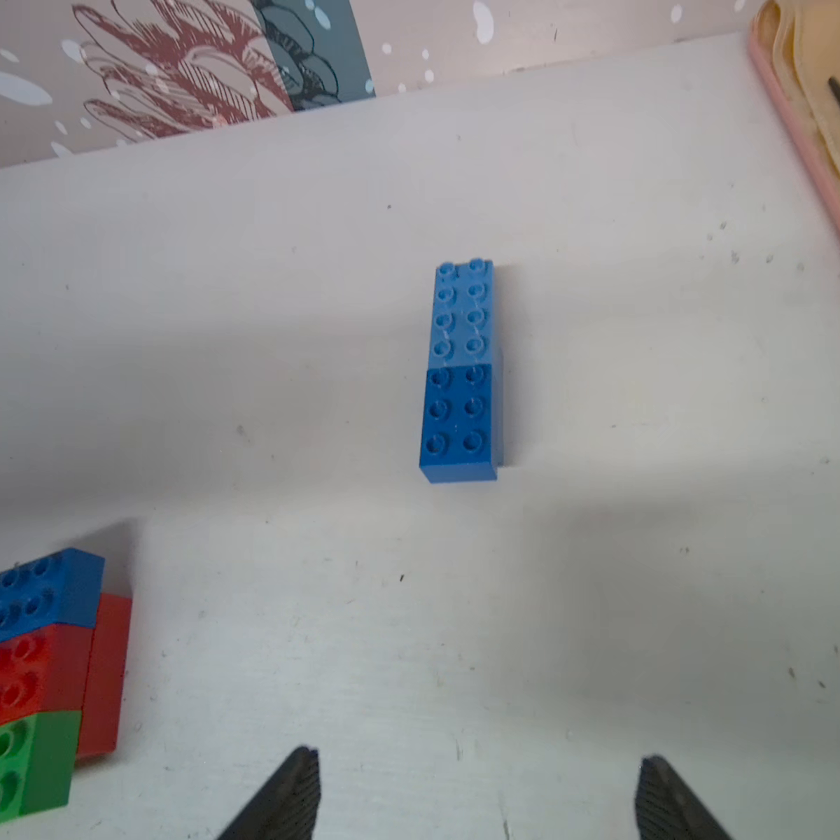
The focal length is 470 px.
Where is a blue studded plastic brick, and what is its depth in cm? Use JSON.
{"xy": [41, 593], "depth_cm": 19.8}
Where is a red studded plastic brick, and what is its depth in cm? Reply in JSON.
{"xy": [18, 677], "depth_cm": 18.6}
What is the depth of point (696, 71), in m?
0.275
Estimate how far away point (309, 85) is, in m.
0.347
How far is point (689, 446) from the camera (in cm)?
20.5
